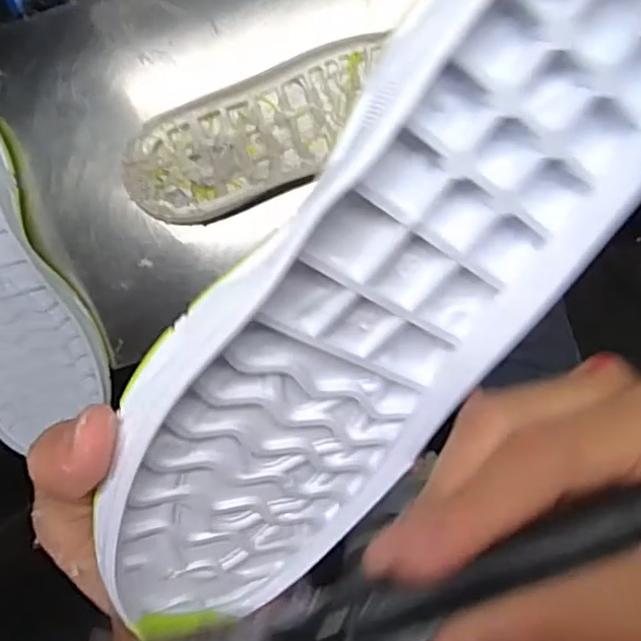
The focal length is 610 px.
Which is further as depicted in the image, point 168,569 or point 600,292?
point 600,292

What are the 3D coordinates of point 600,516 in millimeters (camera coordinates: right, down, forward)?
(72, 48, 154)

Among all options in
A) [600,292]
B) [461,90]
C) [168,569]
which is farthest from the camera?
[600,292]

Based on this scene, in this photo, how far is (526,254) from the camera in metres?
0.172

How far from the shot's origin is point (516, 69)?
14.1 cm

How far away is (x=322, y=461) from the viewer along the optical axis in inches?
8.27

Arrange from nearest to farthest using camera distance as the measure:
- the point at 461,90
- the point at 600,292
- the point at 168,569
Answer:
the point at 461,90 < the point at 168,569 < the point at 600,292

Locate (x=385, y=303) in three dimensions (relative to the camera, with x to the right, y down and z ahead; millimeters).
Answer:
(19, -6, 168)

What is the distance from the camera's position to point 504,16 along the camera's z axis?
0.448ft

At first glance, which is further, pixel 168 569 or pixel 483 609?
pixel 168 569

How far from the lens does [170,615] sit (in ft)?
0.718

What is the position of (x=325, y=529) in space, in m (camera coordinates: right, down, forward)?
(0.004, 0.072, 0.227)

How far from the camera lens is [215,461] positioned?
19.3 cm

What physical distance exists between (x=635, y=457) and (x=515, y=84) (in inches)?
3.96

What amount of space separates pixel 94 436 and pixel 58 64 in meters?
0.341

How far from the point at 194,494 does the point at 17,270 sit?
0.934ft

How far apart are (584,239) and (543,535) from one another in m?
0.078

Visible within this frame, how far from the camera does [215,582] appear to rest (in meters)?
0.224

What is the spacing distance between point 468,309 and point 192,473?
97 mm

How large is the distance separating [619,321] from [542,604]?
3.175ft

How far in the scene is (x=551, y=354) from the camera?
556 mm

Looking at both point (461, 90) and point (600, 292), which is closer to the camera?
point (461, 90)

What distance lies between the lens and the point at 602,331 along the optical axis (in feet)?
3.356
